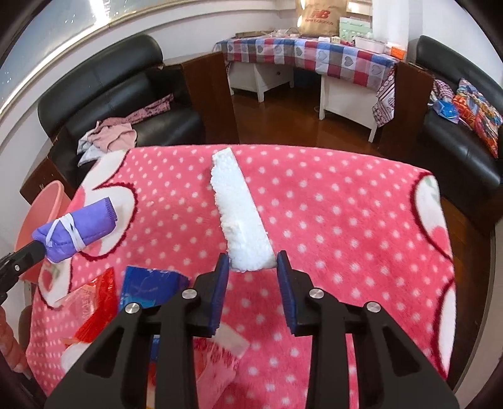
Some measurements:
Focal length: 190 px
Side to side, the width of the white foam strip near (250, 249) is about 1 inch.
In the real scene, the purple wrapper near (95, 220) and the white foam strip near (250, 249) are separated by 7 inches, point to point.
